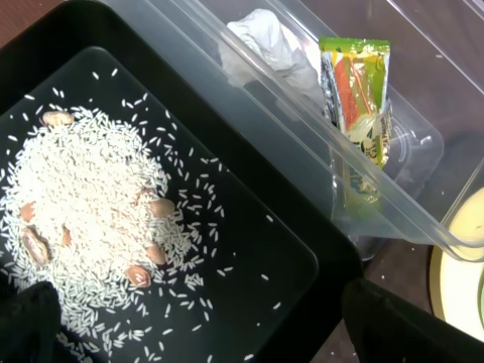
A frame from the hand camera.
On which side, left or right, of the fingers is the shallow black rectangular tub at (291,248)? -> right
Approach-axis distance from fingertips to the shallow black rectangular tub at (291,248), please. Give it in m. Digits only. -> 0.130
